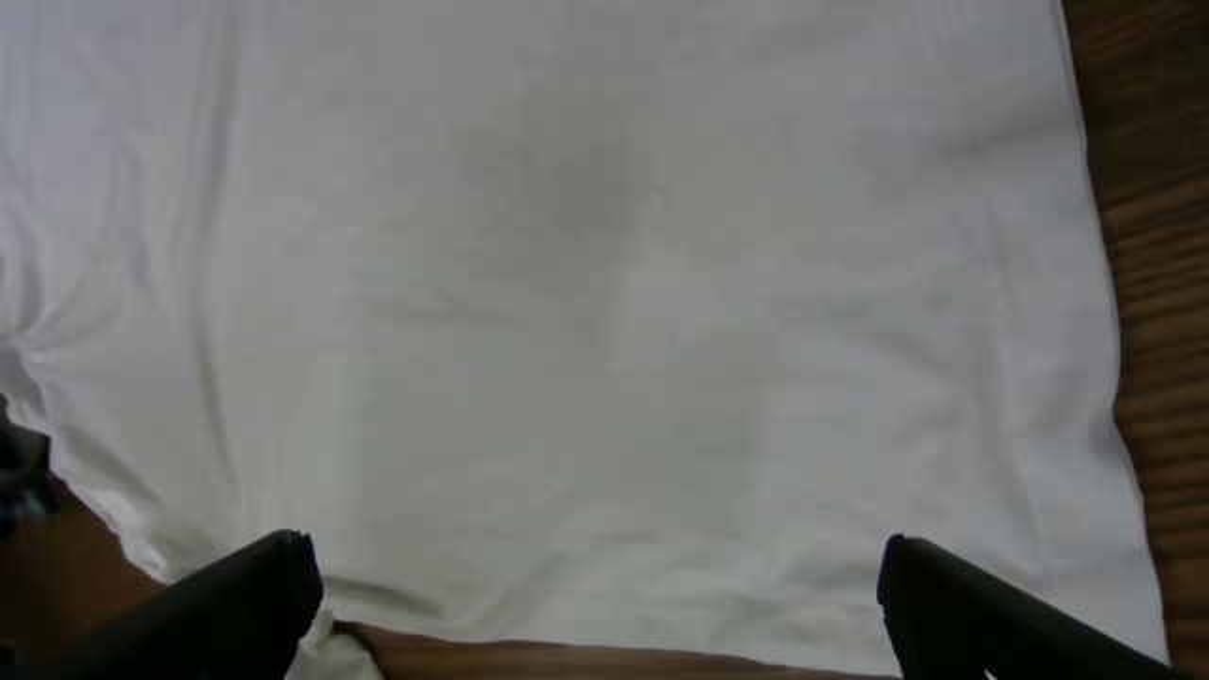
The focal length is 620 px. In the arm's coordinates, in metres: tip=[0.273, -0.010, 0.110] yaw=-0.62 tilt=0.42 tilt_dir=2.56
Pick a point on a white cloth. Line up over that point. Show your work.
White cloth: pixel (580, 301)
Spot straight below the gripper: (756, 297)
Gap right in the picture ≈ -0.062 m
Gap up in the picture ≈ -0.013 m
Picture right, in the arm's axes = (cos(yaw), sin(yaw)) = (cos(-0.62), sin(-0.62)) = (0.814, -0.581)
Picture up, in the arm's axes = (-sin(yaw), cos(yaw)) = (0.581, 0.814)
Move = gap right × picture right + gap up × picture up = -0.062 × (0.814, -0.581) + (-0.013) × (0.581, 0.814) = (-0.058, 0.025) m
Goal = tip + move = (0.273, -0.010) + (-0.058, 0.025) = (0.215, 0.015) m
Length of the move = √((-0.058)² + 0.025²) = 0.063 m
Lined up already (within 0.02 m)? 0.063 ≥ 0.02, so no
